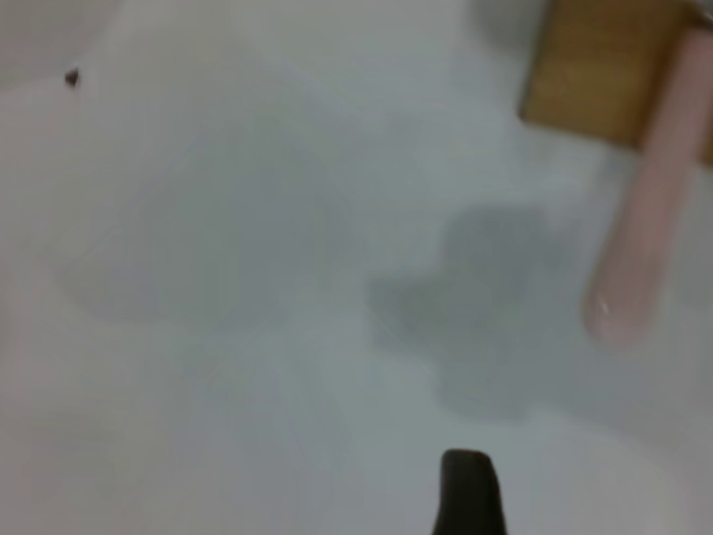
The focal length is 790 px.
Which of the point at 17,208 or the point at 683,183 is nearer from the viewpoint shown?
the point at 683,183

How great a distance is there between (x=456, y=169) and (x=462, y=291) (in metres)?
0.03

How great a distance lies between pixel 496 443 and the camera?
0.748 ft

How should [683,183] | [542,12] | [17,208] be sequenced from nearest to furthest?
[683,183]
[542,12]
[17,208]

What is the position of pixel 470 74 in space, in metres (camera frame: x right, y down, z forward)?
(0.030, -0.050, 0.207)

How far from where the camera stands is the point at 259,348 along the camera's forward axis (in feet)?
0.76

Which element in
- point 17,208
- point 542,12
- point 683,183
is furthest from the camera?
point 17,208

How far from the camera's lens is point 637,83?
0.600 ft

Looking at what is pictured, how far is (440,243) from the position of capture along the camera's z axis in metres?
0.22

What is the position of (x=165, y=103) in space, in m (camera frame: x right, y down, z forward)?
(-0.052, -0.045, 0.220)

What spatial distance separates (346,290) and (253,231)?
1.22 inches

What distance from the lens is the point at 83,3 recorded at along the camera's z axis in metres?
0.22

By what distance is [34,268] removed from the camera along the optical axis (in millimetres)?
236

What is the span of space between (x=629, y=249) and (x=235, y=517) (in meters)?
0.14

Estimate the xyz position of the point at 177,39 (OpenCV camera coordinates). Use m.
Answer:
(-0.048, -0.061, 0.215)

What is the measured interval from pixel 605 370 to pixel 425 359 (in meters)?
0.05

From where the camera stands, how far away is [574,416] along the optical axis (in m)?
0.22

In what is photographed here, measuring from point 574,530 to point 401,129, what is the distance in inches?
4.97

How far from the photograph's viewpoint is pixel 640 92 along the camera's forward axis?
18.3cm

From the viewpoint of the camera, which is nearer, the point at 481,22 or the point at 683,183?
the point at 683,183

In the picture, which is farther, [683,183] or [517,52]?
[517,52]

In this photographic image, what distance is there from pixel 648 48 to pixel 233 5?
0.343ft

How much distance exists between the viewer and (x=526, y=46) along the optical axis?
20.3 cm
